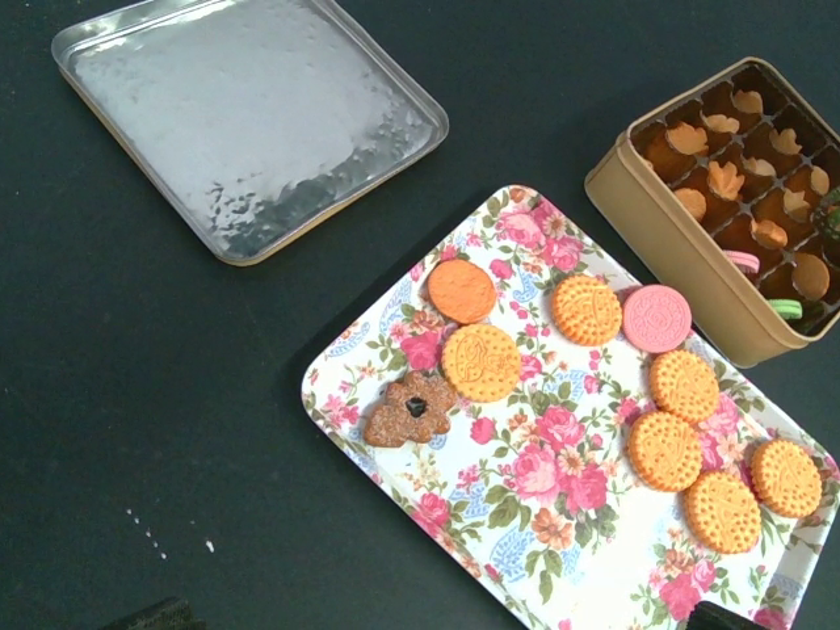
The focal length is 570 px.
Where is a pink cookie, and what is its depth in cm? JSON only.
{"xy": [654, 311], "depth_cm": 37.3}
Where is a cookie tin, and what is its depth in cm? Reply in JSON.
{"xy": [267, 114], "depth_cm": 36.6}
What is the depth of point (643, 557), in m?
0.324
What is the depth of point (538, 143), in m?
0.422
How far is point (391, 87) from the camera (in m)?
0.401
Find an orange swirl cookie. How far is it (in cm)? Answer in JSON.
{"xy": [479, 361], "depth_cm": 33.4}
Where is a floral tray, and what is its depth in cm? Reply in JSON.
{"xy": [519, 488], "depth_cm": 31.9}
